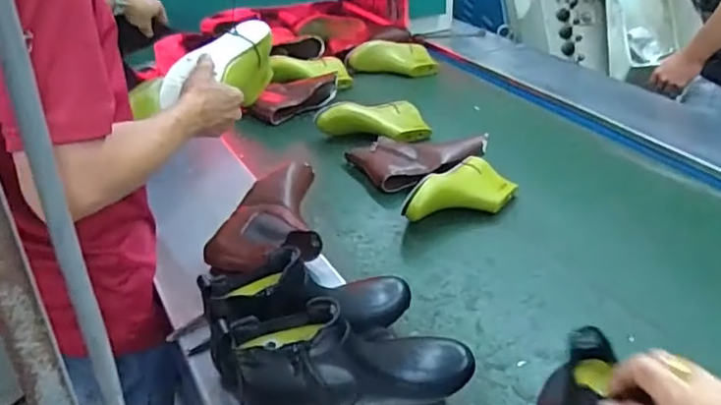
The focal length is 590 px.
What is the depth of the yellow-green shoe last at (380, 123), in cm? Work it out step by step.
Edge pixels: (314, 122), (426, 123)
True span ≈ 23.9 cm
Apparent span = sqrt((426 - 314)^2 + (123 - 122)^2) = 112 px
Distance = focal length * true span / apparent span = 590 * 23.9 / 112 = 125.9 cm
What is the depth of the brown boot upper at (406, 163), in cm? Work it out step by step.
Edge pixels: (372, 184), (486, 133)
True span ≈ 24.0 cm
Apparent span = sqrt((486 - 372)^2 + (184 - 133)^2) = 125 px
Distance = focal length * true span / apparent span = 590 * 24.0 / 125 = 113.3 cm
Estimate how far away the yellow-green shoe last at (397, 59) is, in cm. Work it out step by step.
Edge pixels: (346, 56), (438, 65)
True span ≈ 25.0 cm
Apparent span = sqrt((438 - 346)^2 + (65 - 56)^2) = 92 px
Distance = focal length * true span / apparent span = 590 * 25.0 / 92 = 160.3 cm
